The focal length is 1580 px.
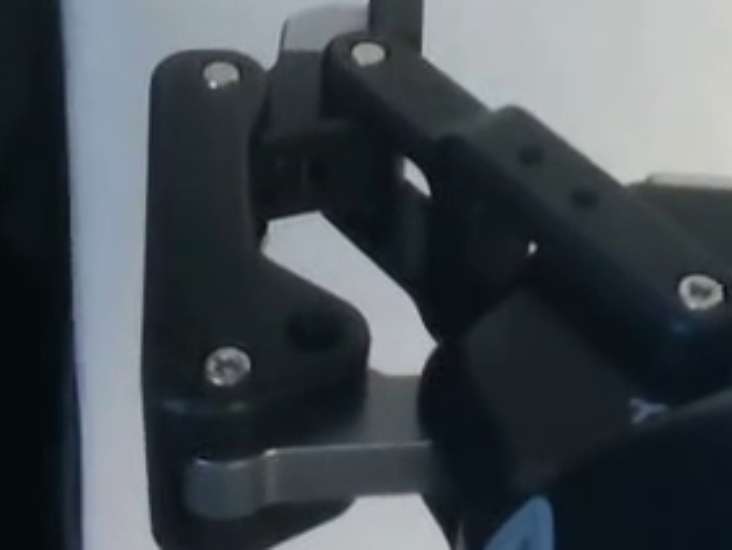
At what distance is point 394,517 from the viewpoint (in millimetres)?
526

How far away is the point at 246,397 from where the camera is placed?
0.467 feet

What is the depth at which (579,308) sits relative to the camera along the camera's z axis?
142mm

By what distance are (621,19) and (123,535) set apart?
10.25 inches

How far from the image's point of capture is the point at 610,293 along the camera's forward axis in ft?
0.453

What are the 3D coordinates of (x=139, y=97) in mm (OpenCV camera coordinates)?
(-62, -49, 439)

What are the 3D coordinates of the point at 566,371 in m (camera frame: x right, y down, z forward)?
(0.018, 0.009, 0.139)

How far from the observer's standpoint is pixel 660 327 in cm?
13.3

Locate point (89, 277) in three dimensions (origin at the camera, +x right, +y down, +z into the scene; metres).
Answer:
(-0.081, 0.000, 0.481)

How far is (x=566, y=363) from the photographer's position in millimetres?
140

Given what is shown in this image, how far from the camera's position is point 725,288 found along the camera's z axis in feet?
0.444

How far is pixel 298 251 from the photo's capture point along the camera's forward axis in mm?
462

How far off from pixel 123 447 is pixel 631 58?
0.219 meters

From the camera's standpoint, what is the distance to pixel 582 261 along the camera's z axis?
0.142m

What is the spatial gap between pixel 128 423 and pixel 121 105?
0.121 m

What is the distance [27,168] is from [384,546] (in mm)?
974
